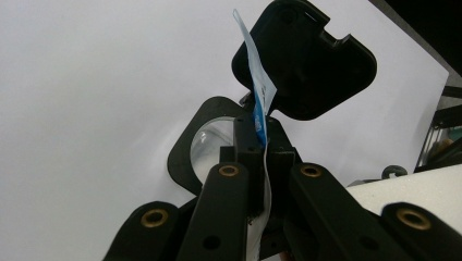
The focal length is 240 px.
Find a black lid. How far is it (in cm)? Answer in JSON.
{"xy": [319, 67], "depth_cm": 14.0}
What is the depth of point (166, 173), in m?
0.236
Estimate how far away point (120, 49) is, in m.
0.245
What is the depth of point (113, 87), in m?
0.236
